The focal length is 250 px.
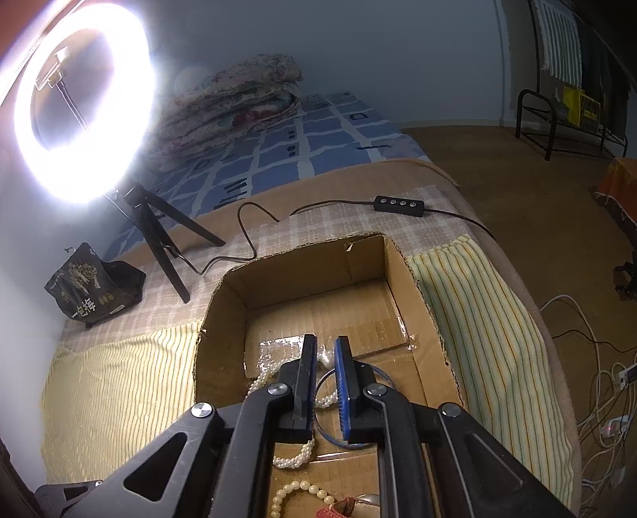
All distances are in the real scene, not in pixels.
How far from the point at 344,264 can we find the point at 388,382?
115 millimetres

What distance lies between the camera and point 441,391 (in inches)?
5.47

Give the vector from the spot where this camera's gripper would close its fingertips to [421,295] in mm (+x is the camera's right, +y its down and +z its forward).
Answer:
(69, -24, 31)

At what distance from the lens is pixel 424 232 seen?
0.281 m

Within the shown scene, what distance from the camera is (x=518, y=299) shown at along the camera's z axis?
0.612 feet

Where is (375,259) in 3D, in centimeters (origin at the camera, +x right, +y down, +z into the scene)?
(5.2, -1.7, 22.7)

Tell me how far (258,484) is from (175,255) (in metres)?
0.446

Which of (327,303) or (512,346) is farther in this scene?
(327,303)

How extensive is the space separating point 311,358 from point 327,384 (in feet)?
0.362

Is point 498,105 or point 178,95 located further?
point 498,105

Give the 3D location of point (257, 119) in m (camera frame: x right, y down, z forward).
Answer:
(-0.255, -0.638, 0.822)

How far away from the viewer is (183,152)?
0.856m

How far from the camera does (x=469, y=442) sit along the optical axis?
5.2cm

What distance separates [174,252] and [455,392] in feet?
1.499

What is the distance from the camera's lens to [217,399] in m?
0.172

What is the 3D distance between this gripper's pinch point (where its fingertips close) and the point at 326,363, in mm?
85

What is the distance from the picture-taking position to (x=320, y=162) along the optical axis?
0.505 metres

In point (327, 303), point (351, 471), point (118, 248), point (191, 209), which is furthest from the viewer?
point (118, 248)

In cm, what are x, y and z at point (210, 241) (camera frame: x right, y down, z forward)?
(-18.9, -6.1, 38.9)

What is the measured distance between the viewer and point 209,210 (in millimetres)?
503

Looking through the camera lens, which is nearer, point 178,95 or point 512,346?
point 512,346

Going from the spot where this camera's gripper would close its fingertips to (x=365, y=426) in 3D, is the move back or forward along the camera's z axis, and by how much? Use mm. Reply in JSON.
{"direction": "back", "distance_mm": 63}

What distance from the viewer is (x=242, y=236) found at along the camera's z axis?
0.373m

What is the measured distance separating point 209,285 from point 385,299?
239mm

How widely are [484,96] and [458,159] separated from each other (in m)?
0.818

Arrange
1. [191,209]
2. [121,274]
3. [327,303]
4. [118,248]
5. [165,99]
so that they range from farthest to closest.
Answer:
[165,99] > [118,248] > [191,209] > [121,274] > [327,303]

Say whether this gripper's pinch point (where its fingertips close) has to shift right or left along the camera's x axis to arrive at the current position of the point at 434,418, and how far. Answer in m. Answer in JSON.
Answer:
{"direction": "right", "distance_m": 0.038}
